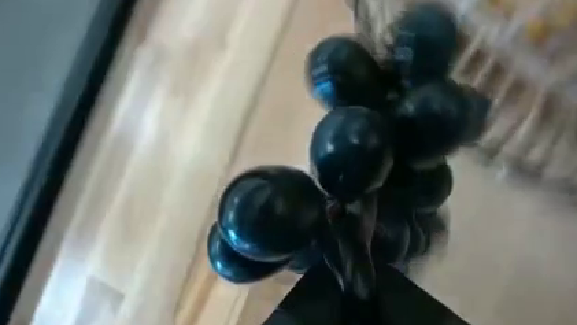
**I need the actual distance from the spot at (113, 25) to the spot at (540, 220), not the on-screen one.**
About 32.2 centimetres

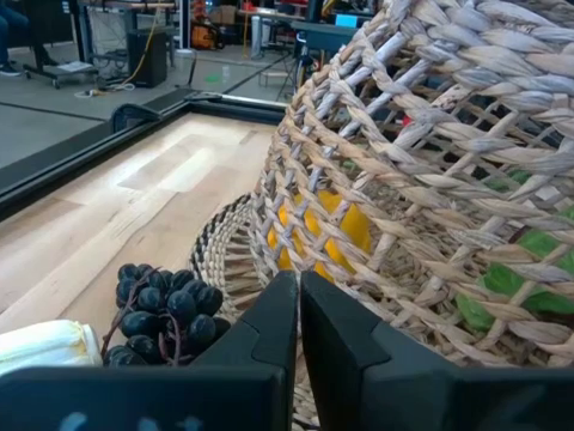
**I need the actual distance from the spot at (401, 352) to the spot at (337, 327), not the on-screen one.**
About 1.3 centimetres

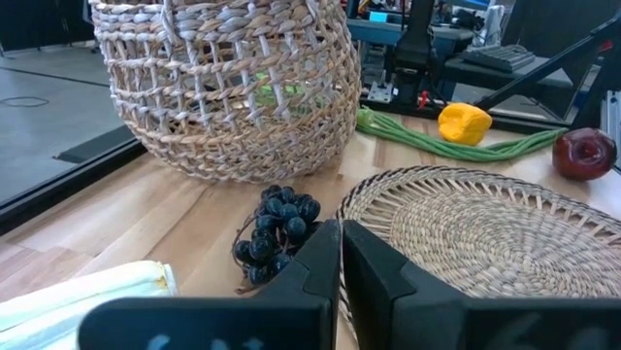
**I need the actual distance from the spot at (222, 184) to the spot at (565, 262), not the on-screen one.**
About 32.9 centimetres

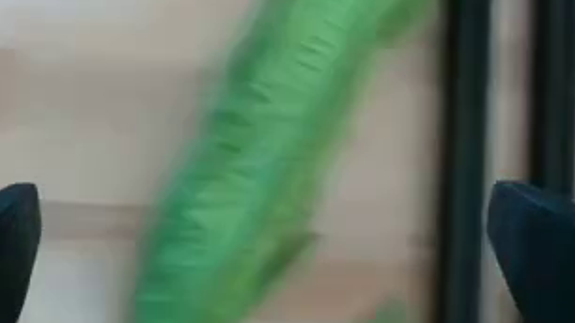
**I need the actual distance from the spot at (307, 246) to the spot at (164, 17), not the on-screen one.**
About 14.7 centimetres

